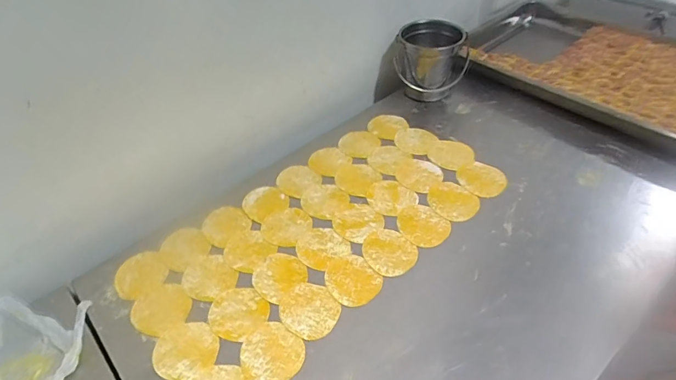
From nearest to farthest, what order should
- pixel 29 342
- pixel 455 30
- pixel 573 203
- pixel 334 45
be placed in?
pixel 29 342 → pixel 573 203 → pixel 334 45 → pixel 455 30

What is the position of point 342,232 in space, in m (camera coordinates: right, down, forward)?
(0.007, 0.069, 0.698)

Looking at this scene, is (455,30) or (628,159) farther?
(455,30)

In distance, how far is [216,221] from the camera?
0.72 m

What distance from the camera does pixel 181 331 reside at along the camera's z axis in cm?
58.9

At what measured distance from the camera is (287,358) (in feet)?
1.81

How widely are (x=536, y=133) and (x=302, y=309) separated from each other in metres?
0.55

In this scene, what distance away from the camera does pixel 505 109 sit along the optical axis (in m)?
0.87

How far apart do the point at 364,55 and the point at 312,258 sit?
44.3cm

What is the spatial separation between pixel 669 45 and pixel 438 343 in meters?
0.87

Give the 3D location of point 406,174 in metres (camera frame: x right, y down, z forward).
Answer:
(0.123, -0.027, 0.774)

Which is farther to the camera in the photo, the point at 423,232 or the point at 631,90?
the point at 631,90

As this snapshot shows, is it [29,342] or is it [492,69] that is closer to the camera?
[29,342]

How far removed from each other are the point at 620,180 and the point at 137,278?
0.80m

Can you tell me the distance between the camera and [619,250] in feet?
2.10

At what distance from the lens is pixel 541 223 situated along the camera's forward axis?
68.2cm

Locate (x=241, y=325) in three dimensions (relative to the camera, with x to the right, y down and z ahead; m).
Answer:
(-0.132, 0.186, 0.590)

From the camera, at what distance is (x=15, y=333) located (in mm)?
579

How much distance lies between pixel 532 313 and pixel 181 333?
0.48 meters

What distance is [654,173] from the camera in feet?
2.41

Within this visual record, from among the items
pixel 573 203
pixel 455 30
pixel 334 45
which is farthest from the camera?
pixel 455 30

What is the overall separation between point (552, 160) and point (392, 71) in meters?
0.37

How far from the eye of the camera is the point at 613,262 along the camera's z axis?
629mm
